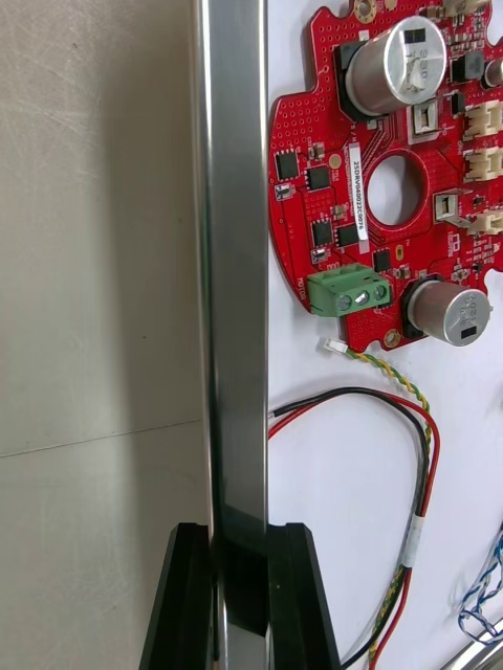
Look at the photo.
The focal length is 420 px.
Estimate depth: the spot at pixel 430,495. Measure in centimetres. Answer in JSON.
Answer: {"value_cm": 19.8}
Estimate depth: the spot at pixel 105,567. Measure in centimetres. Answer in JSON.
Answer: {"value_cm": 14.3}
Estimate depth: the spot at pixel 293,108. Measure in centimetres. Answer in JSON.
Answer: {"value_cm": 12.1}
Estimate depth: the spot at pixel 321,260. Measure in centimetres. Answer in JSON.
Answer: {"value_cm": 13.7}
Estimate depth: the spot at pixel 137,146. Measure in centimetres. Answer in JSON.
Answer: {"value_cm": 11.1}
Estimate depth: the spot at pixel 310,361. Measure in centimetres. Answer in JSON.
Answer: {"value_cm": 15.2}
